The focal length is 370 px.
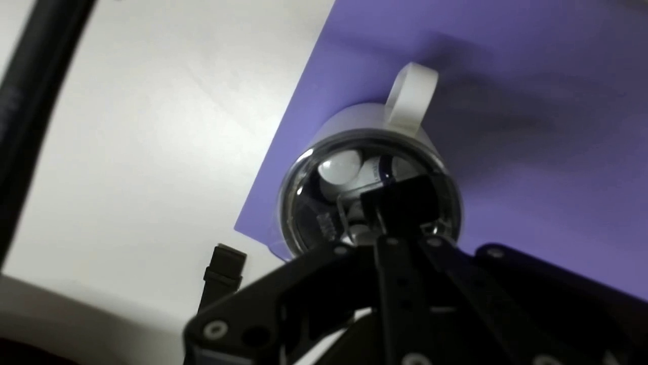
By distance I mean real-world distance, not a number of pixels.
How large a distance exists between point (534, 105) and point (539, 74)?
1.9cm

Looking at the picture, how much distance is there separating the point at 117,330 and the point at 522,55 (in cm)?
40.5

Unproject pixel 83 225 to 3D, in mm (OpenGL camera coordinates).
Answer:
(-206, -35, -316)

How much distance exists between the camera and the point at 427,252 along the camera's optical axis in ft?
0.40

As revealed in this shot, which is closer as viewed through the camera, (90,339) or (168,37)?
(168,37)

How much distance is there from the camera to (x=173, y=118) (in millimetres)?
273

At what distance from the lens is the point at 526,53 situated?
229 mm

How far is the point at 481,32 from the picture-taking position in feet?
0.75

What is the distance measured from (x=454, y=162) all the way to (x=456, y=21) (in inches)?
3.57

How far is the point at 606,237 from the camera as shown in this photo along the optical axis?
10.27 inches

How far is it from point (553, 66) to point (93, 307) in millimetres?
420

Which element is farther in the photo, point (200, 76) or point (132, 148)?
point (132, 148)

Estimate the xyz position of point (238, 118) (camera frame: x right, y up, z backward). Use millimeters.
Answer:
(-63, 47, -267)

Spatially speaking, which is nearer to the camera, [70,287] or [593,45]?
[593,45]

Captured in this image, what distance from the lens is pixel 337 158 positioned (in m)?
0.17

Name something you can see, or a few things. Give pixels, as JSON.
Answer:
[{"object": "clear slider", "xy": [354, 202]}]

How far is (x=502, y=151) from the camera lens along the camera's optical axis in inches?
9.88

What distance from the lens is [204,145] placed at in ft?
0.91
